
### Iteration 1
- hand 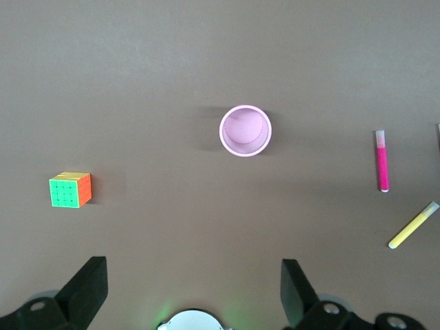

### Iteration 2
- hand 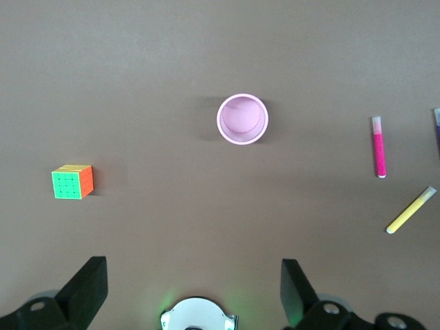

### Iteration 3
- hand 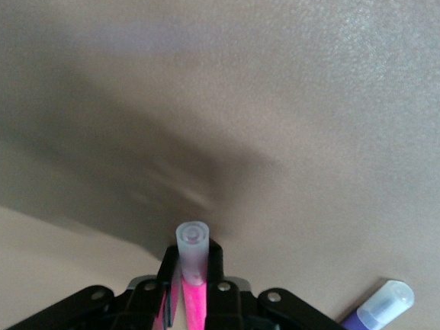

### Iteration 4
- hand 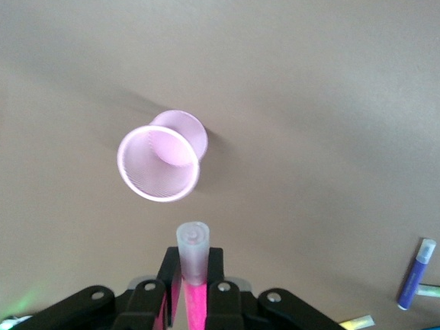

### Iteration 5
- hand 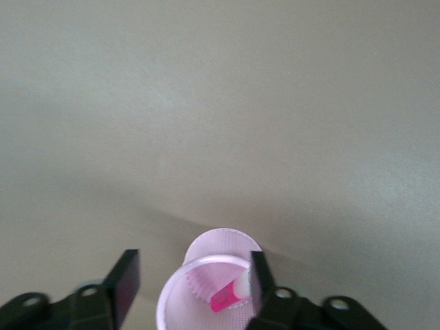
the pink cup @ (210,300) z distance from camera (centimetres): 25.8
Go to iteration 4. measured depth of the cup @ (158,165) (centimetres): 39.7
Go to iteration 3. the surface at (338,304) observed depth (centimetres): 17.3
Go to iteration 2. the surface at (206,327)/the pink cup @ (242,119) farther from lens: surface at (206,327)
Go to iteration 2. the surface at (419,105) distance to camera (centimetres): 59.0
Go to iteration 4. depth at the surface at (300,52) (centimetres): 34.7
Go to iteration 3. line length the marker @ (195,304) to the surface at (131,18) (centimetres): 13.7
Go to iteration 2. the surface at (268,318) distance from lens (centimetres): 73.7
